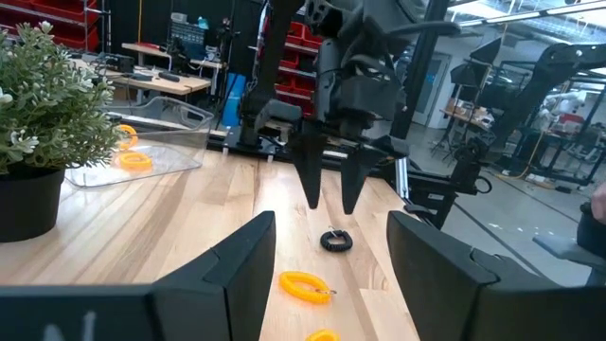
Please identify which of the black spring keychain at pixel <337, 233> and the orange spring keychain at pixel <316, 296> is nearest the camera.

The orange spring keychain, I think.

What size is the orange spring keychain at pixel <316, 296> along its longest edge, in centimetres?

around 6 centimetres

